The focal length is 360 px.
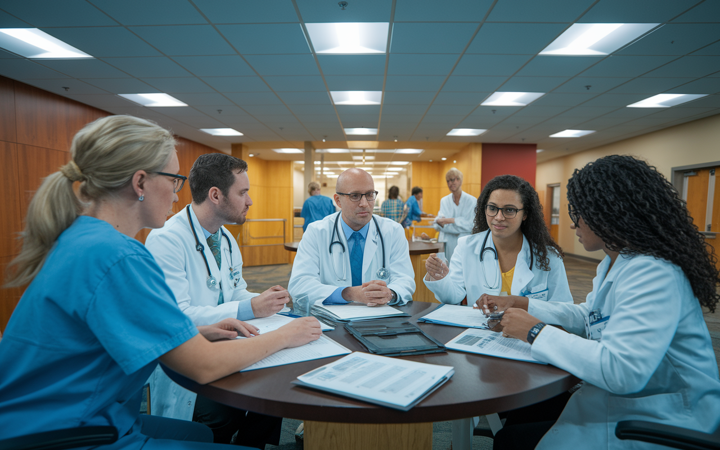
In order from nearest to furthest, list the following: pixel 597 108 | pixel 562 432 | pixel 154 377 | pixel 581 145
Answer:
pixel 562 432
pixel 154 377
pixel 597 108
pixel 581 145

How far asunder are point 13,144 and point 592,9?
25.4ft

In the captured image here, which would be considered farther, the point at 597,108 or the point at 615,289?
the point at 597,108

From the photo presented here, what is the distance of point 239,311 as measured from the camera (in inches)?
59.6

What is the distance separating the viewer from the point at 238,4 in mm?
3387

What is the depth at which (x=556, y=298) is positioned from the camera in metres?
2.04

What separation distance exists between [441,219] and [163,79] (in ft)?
15.2

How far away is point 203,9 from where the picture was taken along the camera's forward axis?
3.46 metres

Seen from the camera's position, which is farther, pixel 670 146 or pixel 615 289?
pixel 670 146

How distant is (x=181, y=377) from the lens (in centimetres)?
98

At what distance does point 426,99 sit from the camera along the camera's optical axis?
20.9 ft

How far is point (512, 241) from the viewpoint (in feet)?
7.30

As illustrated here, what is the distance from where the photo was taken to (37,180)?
5.84m

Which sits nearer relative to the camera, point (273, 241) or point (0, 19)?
point (0, 19)

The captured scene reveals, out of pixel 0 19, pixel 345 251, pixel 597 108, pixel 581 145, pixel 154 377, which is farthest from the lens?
pixel 581 145

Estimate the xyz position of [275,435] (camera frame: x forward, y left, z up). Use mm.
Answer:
(2064, 479, -1199)

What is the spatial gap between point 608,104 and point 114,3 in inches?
291

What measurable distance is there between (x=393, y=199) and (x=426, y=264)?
25.7 feet

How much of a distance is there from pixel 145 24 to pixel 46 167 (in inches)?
156

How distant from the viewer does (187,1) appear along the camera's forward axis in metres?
3.33

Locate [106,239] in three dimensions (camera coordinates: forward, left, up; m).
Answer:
(0.88, 0.61, -0.04)

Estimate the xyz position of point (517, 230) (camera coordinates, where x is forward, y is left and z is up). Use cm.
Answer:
(222, -96, -4)

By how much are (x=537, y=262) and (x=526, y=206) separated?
35 cm
